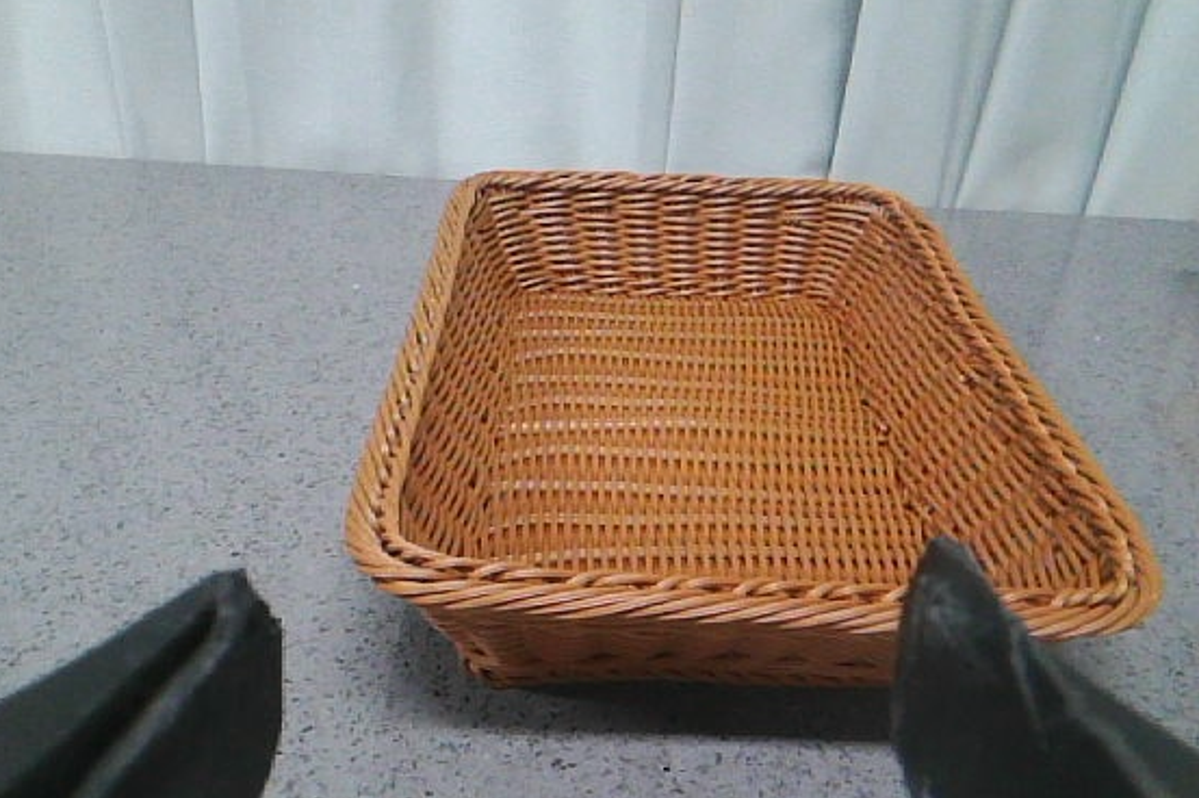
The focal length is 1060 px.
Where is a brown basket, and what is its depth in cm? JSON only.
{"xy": [690, 408], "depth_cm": 47.9}
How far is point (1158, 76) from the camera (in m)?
0.715
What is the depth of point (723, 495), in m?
0.426
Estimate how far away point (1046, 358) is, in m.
0.567
